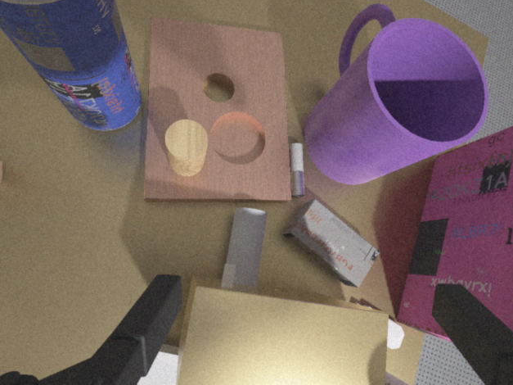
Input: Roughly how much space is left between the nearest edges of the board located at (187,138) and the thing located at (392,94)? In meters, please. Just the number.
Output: 0.019
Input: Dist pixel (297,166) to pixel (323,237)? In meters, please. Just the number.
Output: 0.061
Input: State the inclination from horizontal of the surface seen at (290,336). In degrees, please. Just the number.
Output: 0
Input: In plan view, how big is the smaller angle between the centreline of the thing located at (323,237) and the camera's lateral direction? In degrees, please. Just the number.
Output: 37
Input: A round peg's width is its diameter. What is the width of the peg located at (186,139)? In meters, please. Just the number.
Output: 0.026
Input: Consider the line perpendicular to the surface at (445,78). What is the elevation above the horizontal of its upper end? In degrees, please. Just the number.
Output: 0
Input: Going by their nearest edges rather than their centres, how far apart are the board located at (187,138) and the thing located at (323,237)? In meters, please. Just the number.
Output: 0.012
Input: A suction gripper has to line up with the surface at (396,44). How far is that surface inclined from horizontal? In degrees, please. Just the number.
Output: 89
